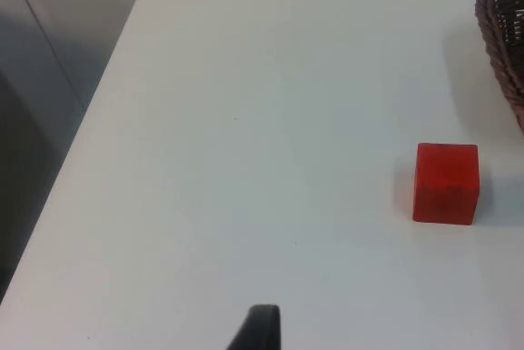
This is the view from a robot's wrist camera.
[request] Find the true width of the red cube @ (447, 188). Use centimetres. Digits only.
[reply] 4.8
